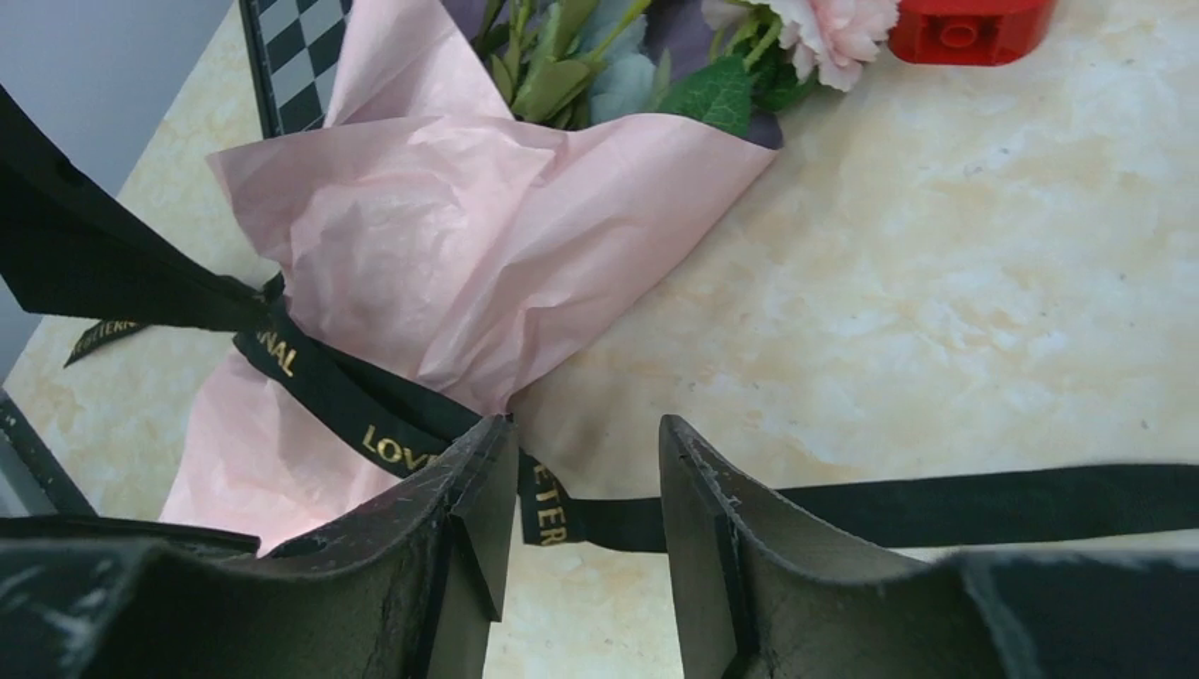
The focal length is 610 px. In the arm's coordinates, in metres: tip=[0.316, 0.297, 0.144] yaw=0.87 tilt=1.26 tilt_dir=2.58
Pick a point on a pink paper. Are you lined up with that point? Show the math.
Pink paper: at (468, 232)
Where the gripper would land if lowered vertically: (707, 490)
Offset right in the image ≈ -0.077 m
Offset up in the image ≈ 0.101 m
Image right, in the arm's axes = (cos(yaw), sin(yaw)) = (cos(0.87), sin(0.87)) = (0.645, 0.764)
Image up, in the arm's axes = (-sin(yaw), cos(yaw)) = (-0.764, 0.645)
Move = offset right * image right + offset up * image up = -0.077 * (0.645, 0.764) + 0.101 * (-0.764, 0.645) = (-0.127, 0.006) m
New position = tip + move = (0.316, 0.297) + (-0.127, 0.006) = (0.189, 0.303) m
Length of the move = sqrt((-0.127)^2 + 0.006^2) = 0.127 m
Lined up (within 0.02 m)? 0.127 >= 0.02, so no
